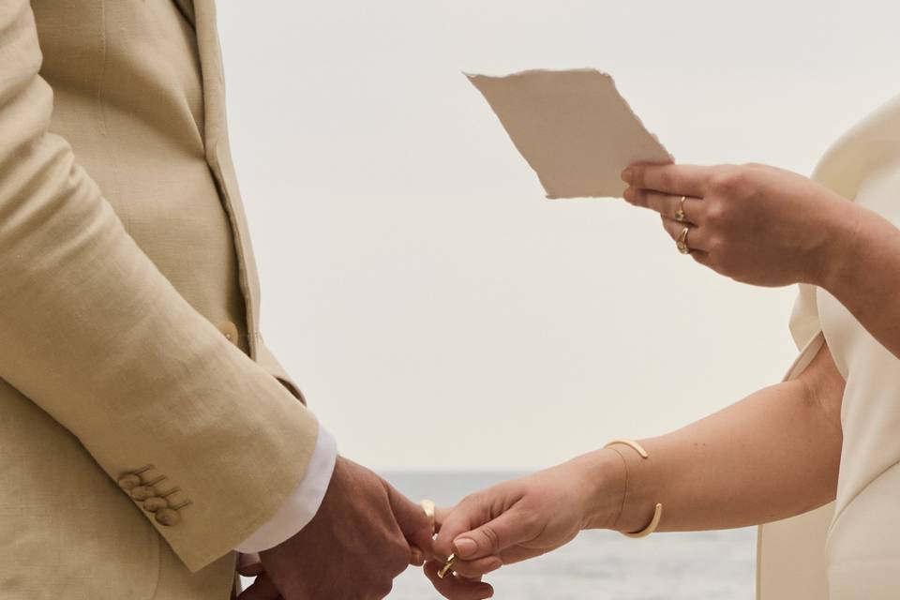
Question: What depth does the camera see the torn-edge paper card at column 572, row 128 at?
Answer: The depth is 46.4 in.

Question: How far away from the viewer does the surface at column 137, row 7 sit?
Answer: The camera is 42.3 in from the surface at column 137, row 7.

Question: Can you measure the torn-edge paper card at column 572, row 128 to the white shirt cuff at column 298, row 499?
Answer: About 12.0 in, straight-line.

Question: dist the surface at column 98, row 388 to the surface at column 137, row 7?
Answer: 9.2 in

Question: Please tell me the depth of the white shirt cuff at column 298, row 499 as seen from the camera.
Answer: Depth: 41.5 in.

